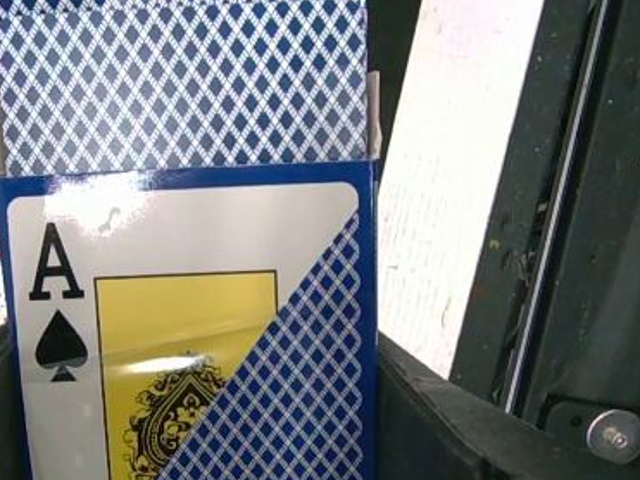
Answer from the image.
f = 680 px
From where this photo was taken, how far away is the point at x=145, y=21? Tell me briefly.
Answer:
Estimated at 0.112 meters.
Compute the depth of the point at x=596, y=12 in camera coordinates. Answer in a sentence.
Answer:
It's roughly 0.357 meters from the lens.
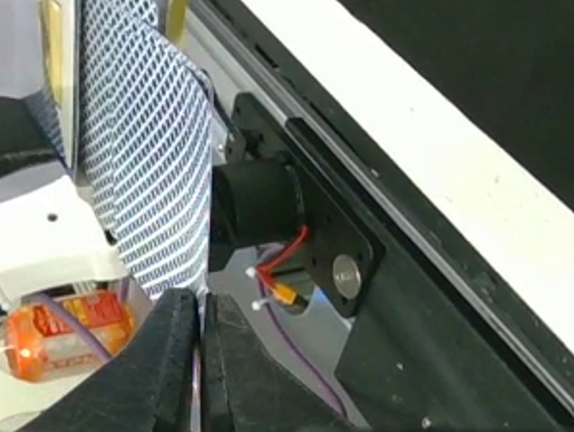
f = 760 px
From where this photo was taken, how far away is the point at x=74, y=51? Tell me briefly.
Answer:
Estimated at 0.203 meters.
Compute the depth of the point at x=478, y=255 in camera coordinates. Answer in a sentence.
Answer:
It's roughly 0.425 meters from the lens.
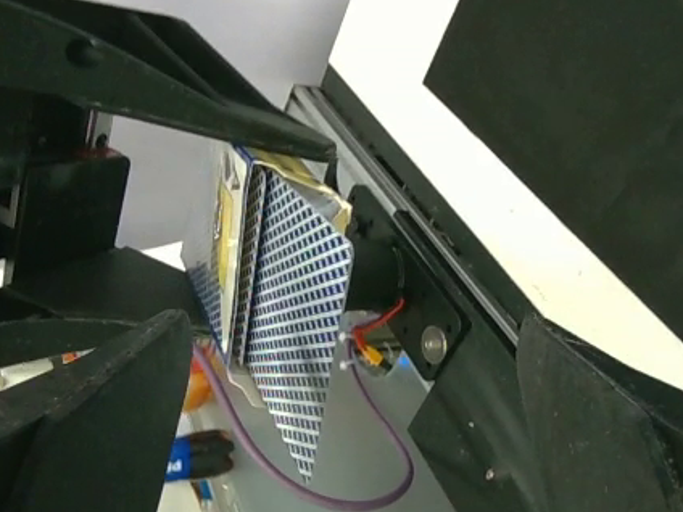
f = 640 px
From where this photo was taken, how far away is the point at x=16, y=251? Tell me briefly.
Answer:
Estimated at 0.215 meters.
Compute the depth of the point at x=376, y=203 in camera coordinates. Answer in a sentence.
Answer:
It's roughly 0.588 meters from the lens.
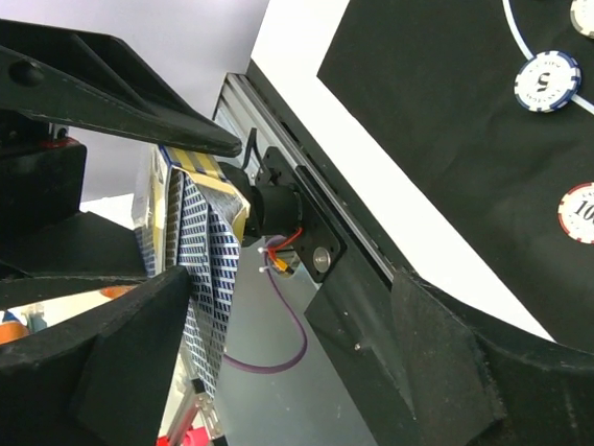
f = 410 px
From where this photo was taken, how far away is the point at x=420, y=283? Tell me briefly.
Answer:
Estimated at 0.122 meters.
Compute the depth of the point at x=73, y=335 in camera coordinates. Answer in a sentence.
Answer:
It's roughly 0.083 meters from the lens.
